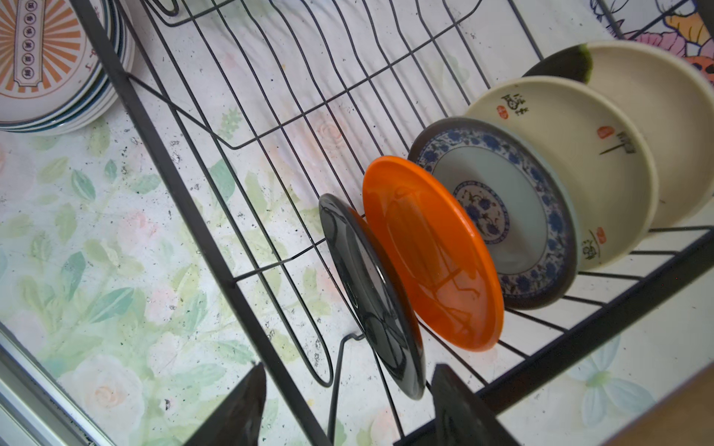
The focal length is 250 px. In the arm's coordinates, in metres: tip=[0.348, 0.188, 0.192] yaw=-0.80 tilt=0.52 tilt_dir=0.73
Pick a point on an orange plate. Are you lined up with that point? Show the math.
Orange plate: at (432, 255)
Going straight down, the gripper lands at: (343, 294)
Gap right in the picture ≈ 0.065 m
Gap up in the picture ≈ 0.041 m
Picture right, in the arm's axes = (cos(yaw), sin(yaw)) = (cos(-0.80), sin(-0.80)) = (0.697, -0.717)
Picture up, in the arm's axes = (-sin(yaw), cos(yaw)) = (0.717, 0.697)
Move = gap right × picture right + gap up × picture up = 0.065 × (0.697, -0.717) + 0.041 × (0.717, 0.697) = (0.075, -0.018) m
Target = tip + move = (0.348, 0.188) + (0.075, -0.018) = (0.423, 0.170) m
Length of the move = √(0.075² + (-0.018)²) = 0.077 m
Lined up (within 0.02 m)? 0.077 ≥ 0.02, so no
